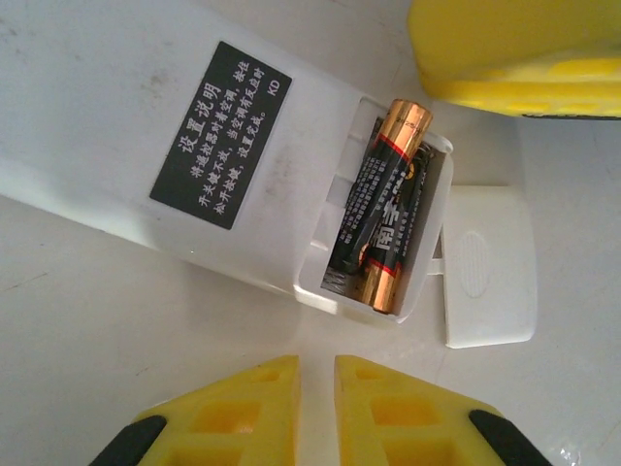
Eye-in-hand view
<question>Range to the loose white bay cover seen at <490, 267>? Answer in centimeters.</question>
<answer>The loose white bay cover seen at <490, 267> sits about 11.5 centimeters away.</answer>
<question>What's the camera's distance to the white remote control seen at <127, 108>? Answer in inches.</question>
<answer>2.9 inches, roughly.</answer>
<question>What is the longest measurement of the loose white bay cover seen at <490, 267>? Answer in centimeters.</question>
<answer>Estimated 4.8 centimeters.</answer>
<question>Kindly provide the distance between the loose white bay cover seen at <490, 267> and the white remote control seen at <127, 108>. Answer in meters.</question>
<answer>Straight line: 0.105 meters.</answer>
